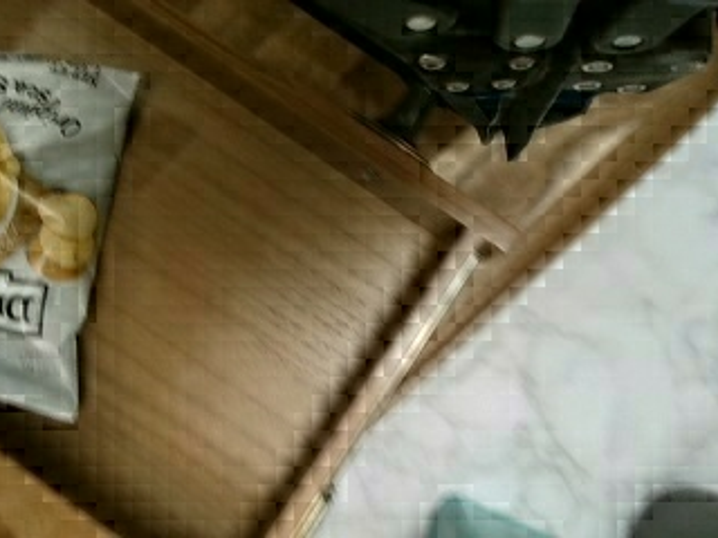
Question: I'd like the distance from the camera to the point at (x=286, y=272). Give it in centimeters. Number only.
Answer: 39.1

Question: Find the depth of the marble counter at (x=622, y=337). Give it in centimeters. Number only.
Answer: 41.7

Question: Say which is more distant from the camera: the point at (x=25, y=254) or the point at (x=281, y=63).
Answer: point at (x=281, y=63)

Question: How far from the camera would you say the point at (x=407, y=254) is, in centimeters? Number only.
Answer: 39.1

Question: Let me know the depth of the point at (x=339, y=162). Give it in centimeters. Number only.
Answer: 37.6

